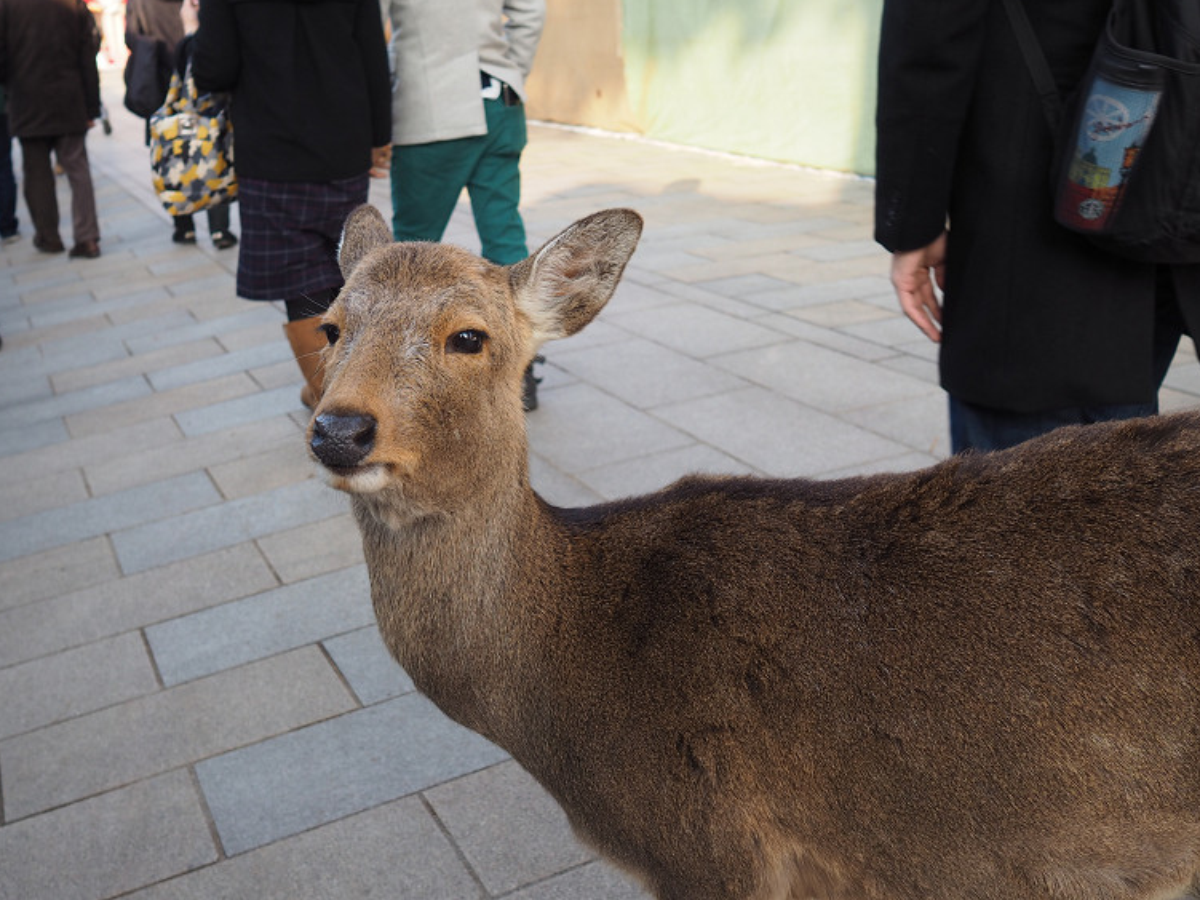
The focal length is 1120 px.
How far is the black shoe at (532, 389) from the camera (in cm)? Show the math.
Edge pixels: (533, 361), (529, 412)
Real size across the view ~ 25.5 cm
Size in pixels = sqrt((533 - 529)**2 + (412 - 361)**2) = 51 px
Depth = focal length * real size / size in pixels = 1120 * 25.5 / 51 = 560.0 cm
